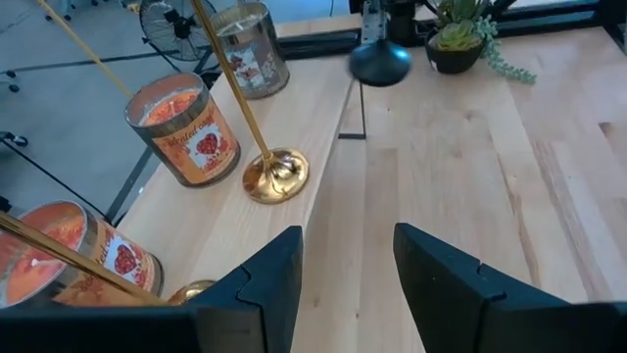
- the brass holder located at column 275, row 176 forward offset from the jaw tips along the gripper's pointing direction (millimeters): 181
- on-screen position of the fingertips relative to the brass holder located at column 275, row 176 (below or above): below
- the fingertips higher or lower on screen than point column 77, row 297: higher
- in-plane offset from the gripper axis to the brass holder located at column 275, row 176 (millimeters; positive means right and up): (-48, -42)
